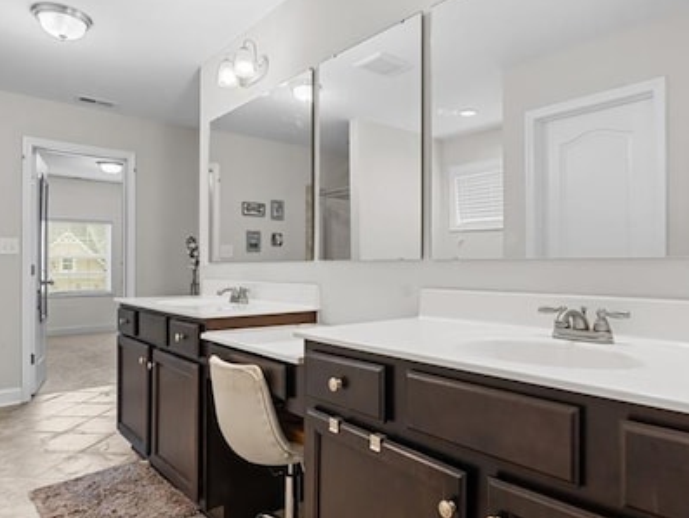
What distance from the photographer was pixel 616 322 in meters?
1.28

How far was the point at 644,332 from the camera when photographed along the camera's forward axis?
1218 mm

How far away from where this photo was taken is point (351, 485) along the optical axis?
1291 millimetres

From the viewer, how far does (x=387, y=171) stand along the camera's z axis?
2097 mm

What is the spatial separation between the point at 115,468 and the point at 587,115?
285 centimetres

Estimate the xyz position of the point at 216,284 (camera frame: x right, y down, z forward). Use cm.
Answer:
(-86, 17, 339)

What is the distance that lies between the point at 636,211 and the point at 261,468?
1.81m

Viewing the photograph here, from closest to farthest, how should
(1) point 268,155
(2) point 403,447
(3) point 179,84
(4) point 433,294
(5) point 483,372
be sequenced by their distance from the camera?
1. (5) point 483,372
2. (2) point 403,447
3. (4) point 433,294
4. (1) point 268,155
5. (3) point 179,84

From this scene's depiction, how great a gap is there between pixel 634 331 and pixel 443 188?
841mm

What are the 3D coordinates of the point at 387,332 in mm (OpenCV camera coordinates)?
(131, 215, 1430)

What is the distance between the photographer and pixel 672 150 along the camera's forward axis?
1195 millimetres

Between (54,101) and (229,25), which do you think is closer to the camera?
(229,25)

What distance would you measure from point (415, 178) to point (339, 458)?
109cm

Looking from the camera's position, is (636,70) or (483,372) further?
(636,70)

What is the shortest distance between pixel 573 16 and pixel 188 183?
4.52 m

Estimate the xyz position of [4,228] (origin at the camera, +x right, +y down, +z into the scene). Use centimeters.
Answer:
(-282, -26, 427)

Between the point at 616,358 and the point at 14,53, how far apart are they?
4053 millimetres

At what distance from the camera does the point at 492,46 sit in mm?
1641

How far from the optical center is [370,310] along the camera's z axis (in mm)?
2134

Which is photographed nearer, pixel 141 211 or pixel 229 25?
pixel 229 25

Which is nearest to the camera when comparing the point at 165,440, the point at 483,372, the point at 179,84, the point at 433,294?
the point at 483,372

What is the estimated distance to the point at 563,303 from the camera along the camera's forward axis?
139 centimetres

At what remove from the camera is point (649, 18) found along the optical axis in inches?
48.9
